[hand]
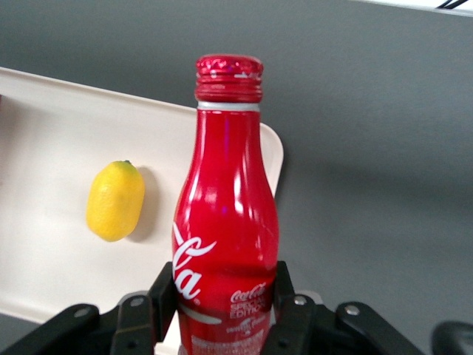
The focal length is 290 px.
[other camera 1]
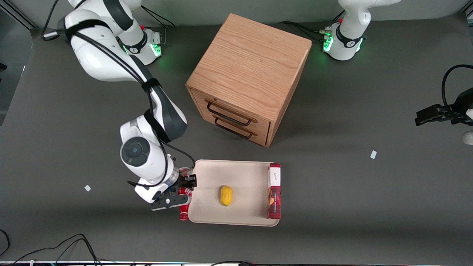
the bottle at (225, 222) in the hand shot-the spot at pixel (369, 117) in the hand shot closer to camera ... bottle at (225, 222) in the hand shot
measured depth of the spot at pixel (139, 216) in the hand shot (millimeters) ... 322
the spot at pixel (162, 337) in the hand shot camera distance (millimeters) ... 118
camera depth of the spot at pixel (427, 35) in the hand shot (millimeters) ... 311
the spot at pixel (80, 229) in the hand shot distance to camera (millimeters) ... 327
